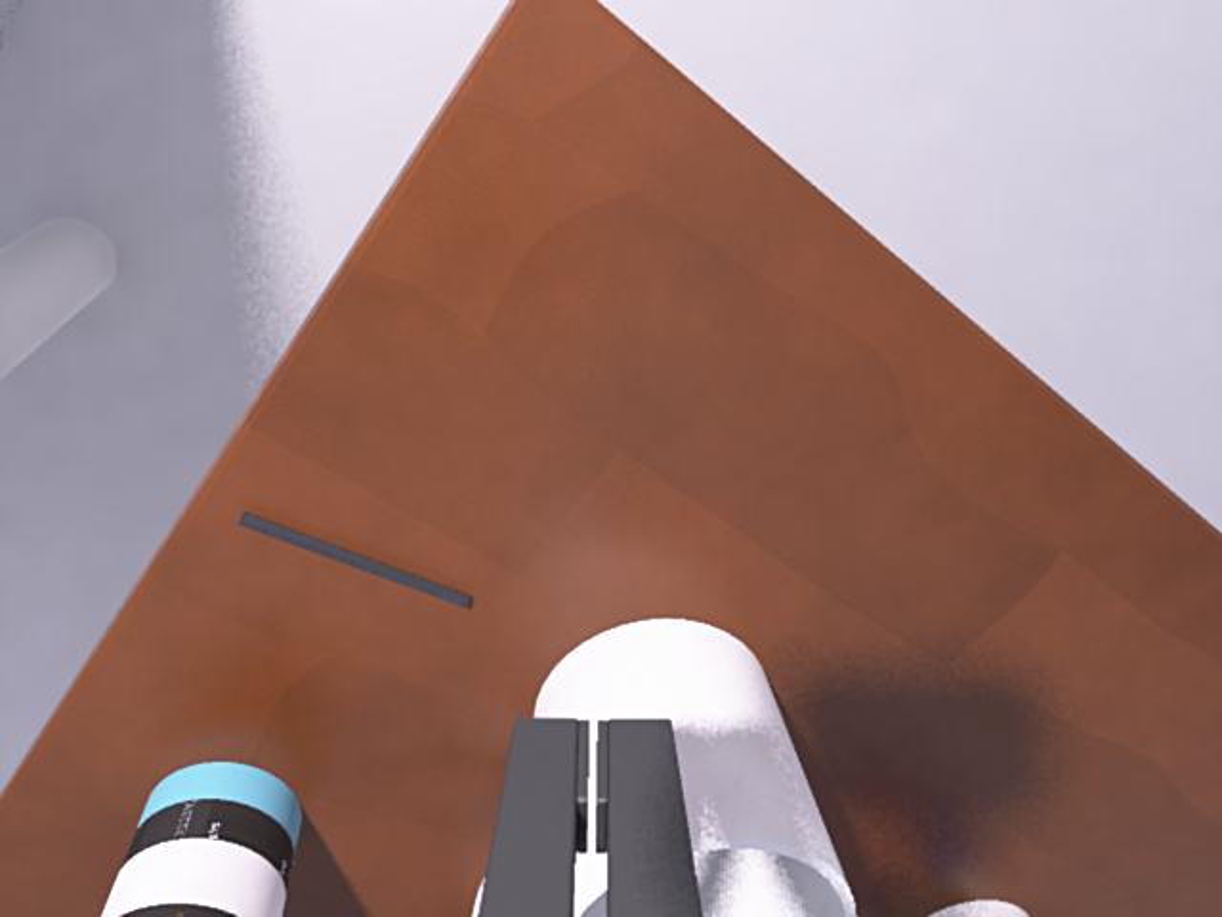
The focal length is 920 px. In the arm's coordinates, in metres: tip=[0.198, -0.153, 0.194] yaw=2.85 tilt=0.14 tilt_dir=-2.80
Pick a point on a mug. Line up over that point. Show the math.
Mug: pixel (718, 768)
Spot straight below the gripper: (543, 392)
Offset right in the picture ≈ 0.041 m
Offset up in the picture ≈ -0.082 m
Picture right, in the arm's axes = (cos(yaw), sin(yaw)) = (cos(2.85), sin(2.85)) = (-0.958, 0.287)
Picture up, in the arm's axes = (-sin(yaw), cos(yaw)) = (-0.287, -0.958)
Move = offset right · picture right + offset up · picture up = 0.041 · (-0.958, 0.287) + (-0.082) · (-0.287, -0.958) = (-0.016, 0.090) m
Goal = tip + move = (0.198, -0.153) + (-0.016, 0.090) = (0.182, -0.063) m
Distance to move = √((-0.016)² + 0.090²) = 0.091 m
Lined up already (within 0.02 m)? 0.091 ≥ 0.02, so no
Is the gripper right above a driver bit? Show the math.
Driver bit: pixel (352, 558)
Spot straight below the gripper: (543, 392)
Offset right in the picture ≈ -0.056 m
Offset up in the picture ≈ -0.049 m
Picture right, in the arm's axes = (cos(yaw), sin(yaw)) = (cos(2.85), sin(2.85)) = (-0.958, 0.287)
Picture up, in the arm's axes = (-sin(yaw), cos(yaw)) = (-0.287, -0.958)
Move = offset right · picture right + offset up · picture up = -0.056 · (-0.958, 0.287) + (-0.049) · (-0.287, -0.958) = (0.068, 0.031) m
Goal = tip + move = (0.198, -0.153) + (0.068, 0.031) = (0.266, -0.122) m
Distance to move = √(0.068² + 0.031²) = 0.075 m
Lined up (within 0.02 m)? 0.075 ≥ 0.02, so no
